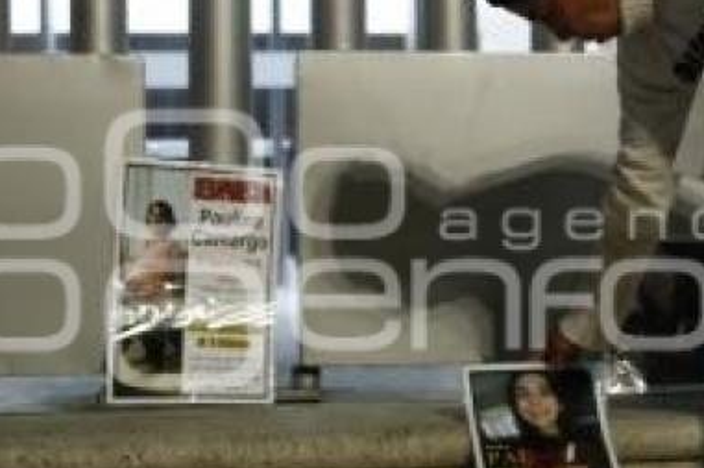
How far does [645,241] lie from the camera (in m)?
2.18

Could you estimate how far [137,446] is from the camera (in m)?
2.30

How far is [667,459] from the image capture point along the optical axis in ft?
7.87

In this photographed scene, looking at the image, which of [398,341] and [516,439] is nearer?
[516,439]

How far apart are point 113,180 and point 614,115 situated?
1043 millimetres

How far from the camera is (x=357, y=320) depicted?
9.85ft

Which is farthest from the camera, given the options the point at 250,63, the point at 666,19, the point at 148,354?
the point at 250,63

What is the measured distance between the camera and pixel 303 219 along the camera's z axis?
301 cm

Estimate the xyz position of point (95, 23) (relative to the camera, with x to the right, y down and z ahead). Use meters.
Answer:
(-0.56, -0.46, 3.31)

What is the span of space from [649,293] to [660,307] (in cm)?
4

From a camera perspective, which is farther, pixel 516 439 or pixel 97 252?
pixel 97 252

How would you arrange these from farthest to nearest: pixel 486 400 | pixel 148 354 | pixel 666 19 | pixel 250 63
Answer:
pixel 250 63 > pixel 148 354 > pixel 486 400 > pixel 666 19

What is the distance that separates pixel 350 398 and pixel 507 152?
0.62 meters

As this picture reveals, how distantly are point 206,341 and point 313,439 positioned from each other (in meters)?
0.51

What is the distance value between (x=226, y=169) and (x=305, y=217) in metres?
0.22

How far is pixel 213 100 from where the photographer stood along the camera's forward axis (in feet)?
10.7

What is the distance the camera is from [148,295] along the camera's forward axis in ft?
9.18

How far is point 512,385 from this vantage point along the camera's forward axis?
2.34 metres

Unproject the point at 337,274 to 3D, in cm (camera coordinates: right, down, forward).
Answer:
(-3, 8, 301)

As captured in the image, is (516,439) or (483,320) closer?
(516,439)

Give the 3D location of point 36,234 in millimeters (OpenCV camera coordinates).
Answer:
(-637, 0, 3068)

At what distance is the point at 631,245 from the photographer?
218 cm

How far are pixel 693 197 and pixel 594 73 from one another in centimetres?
35
